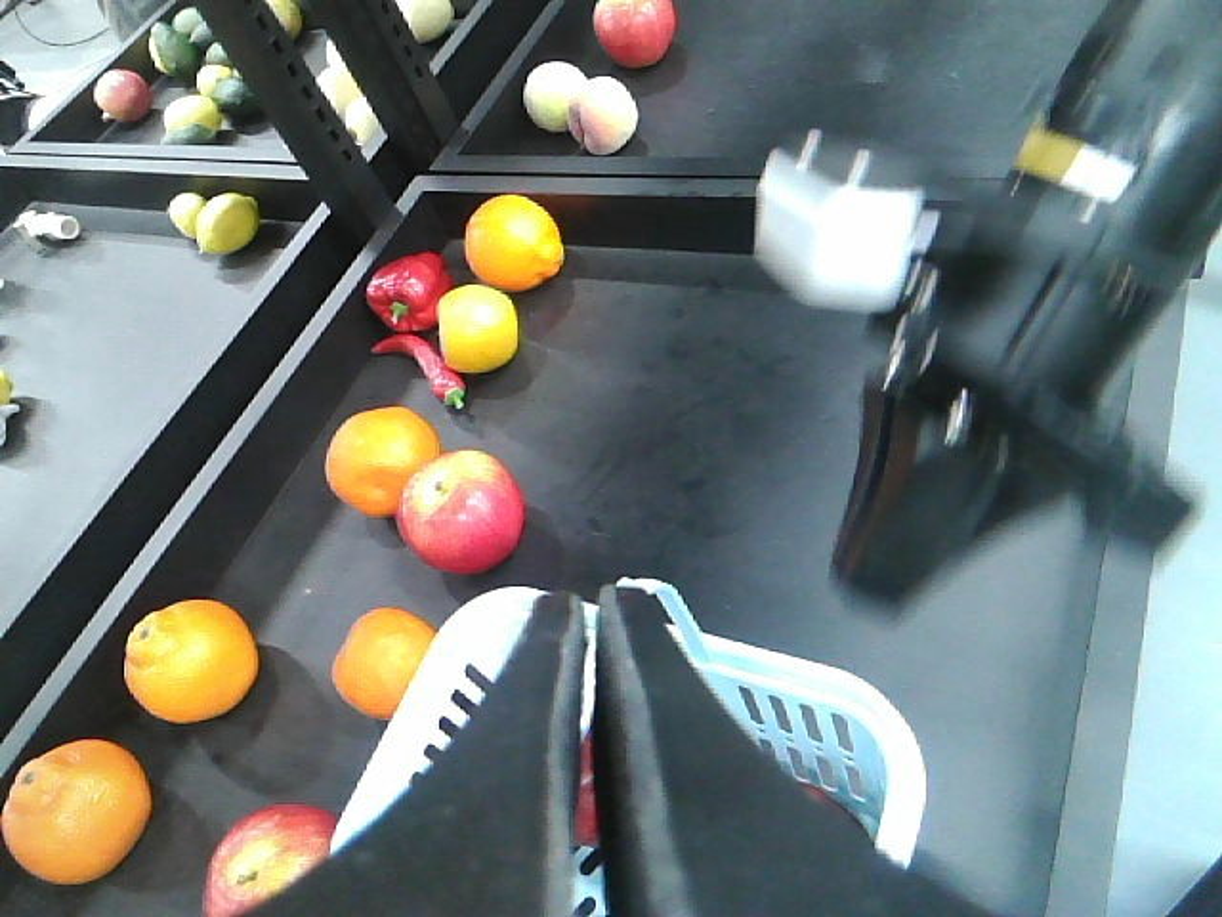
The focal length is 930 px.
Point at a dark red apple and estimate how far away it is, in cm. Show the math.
Position in the image: (634, 42)
Edges: (596, 34), (673, 34)
Span in the image = 673 - 596 = 77 px
True span ≈ 9.0 cm
Distance from the camera = focal length × true span / span in the image = 930 × 9.0 / 77 = 108.7 cm
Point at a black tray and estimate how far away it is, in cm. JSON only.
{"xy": [673, 411], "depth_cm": 79.6}
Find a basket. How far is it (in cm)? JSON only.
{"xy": [812, 715], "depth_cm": 50.3}
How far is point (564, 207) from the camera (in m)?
0.940
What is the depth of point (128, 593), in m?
0.775
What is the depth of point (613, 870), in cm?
9.3
